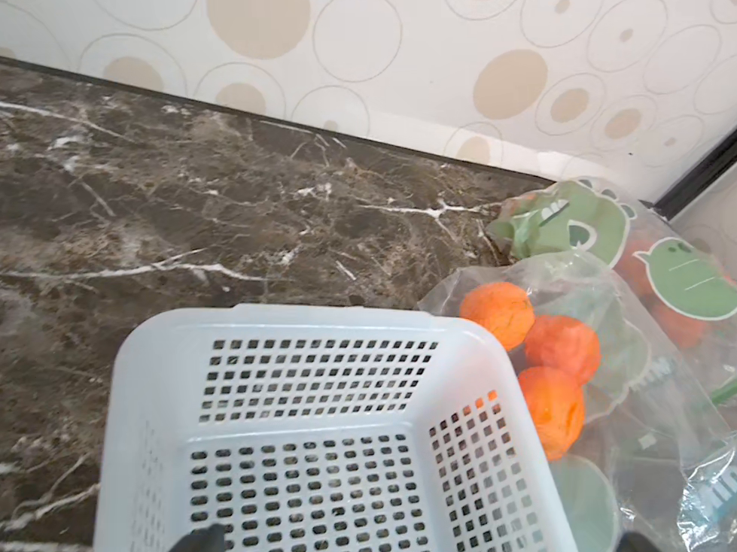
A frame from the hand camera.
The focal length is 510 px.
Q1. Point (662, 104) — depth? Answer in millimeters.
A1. 735 mm

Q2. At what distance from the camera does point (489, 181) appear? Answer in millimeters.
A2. 698 mm

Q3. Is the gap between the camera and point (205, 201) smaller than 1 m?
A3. yes

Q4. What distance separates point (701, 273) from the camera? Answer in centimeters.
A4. 54.0 cm

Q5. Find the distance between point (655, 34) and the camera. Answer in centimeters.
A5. 63.6 cm

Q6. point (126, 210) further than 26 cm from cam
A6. yes

